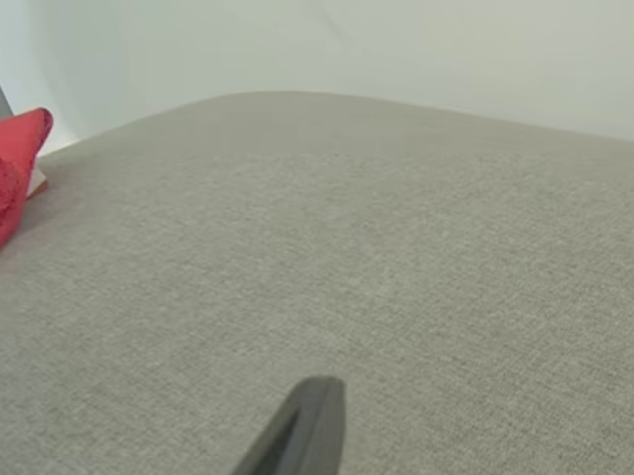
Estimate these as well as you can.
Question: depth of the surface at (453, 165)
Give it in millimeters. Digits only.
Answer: 360

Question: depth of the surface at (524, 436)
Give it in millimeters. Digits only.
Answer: 183

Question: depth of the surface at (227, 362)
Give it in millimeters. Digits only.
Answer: 249

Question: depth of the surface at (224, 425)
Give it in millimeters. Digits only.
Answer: 221

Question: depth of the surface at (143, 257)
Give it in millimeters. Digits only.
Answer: 335

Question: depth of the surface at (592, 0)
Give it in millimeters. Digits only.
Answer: 517

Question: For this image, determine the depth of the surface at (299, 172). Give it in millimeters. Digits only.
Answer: 387

